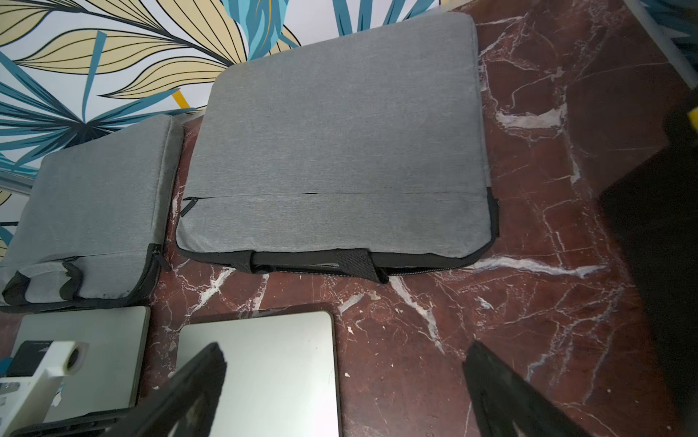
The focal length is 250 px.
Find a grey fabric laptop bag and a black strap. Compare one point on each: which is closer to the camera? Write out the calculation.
Grey fabric laptop bag: pixel (338, 179), depth ≈ 28.6 cm
Black strap: pixel (354, 261), depth ≈ 24.6 cm
Compare the depths: 24.6 < 28.6
Answer: black strap
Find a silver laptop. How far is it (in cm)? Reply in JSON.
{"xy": [280, 392], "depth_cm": 26.4}
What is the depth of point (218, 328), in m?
0.310
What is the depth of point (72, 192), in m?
0.464
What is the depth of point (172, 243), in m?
0.388
